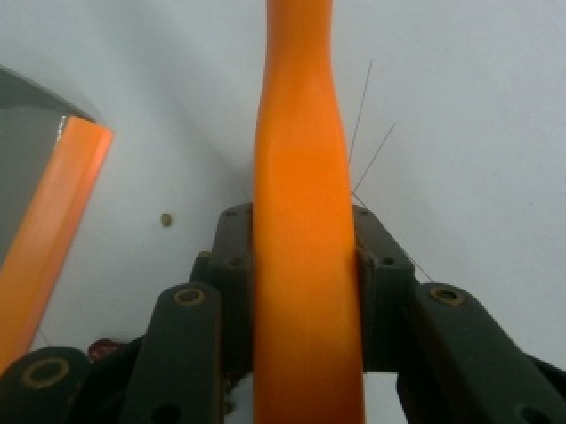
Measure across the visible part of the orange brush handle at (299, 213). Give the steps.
Actual span ≈ 2.2 cm
Edge pixels: (254, 215), (351, 212)
Apparent span = √((351 − 254)² + (215 − 212)²) = 97 px
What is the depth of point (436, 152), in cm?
16.8
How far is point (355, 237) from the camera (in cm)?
8.7
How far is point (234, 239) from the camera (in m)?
0.09
